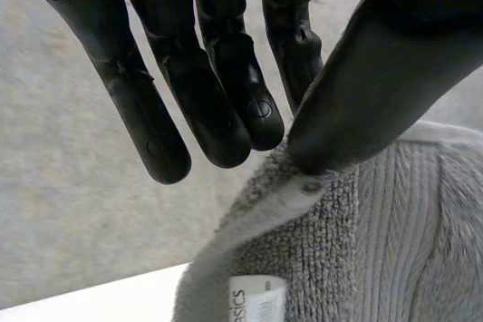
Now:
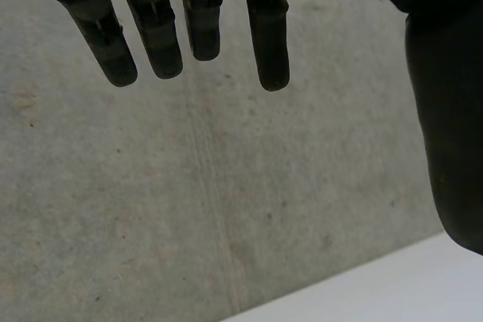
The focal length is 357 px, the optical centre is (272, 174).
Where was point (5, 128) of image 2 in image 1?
[39, 63]
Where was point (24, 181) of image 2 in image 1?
[51, 114]
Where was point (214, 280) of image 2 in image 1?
[202, 224]
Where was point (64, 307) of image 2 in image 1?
[76, 229]
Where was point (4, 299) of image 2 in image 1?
[26, 215]
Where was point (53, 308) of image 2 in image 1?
[66, 228]
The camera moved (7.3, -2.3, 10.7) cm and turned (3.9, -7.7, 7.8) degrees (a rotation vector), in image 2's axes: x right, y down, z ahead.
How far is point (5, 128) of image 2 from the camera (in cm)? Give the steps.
In image 1: (39, 63)
Lens distortion: small
Without the rotation = (39, 63) rotated by (-3.9, 7.7, -7.8) degrees = (95, 123)
Shift in x = 95 - 5 = 90 px
Pixels from centre = 95 - 272 = -177 px
Depth = (focal length * move right - pixels from centre * move ahead) / shift = (357 * 7.3 - (-177) * 10.7) / 90 = (2606.1 - (-1893.9)) / 90 = 4500 / 90 = 50.0 cm
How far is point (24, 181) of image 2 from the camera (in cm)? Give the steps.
In image 1: (51, 114)
Lens distortion: small
Without the rotation = (51, 114) rotated by (-3.9, 7.7, -7.8) degrees = (110, 167)
Shift in x = 110 - 24 = 86 px
Pixels from centre = 110 - 272 = -162 px
Depth = (focal length * move right - pixels from centre * move ahead) / shift = (357 * 7.3 - (-162) * 10.7) / 86 = (2606.1 - (-1733.4)) / 86 = 4339.5 / 86 = 50.5 cm
